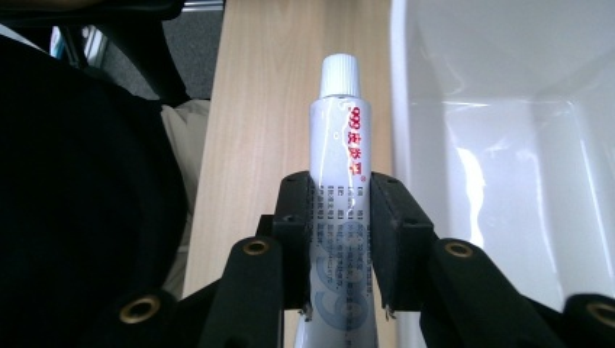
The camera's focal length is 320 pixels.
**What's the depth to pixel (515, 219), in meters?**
Somewhere near 0.247 meters.

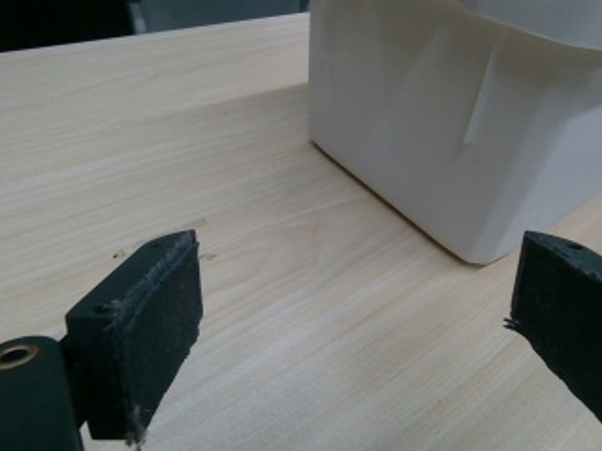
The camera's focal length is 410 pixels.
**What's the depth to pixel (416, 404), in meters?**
Somewhere near 0.163 meters.

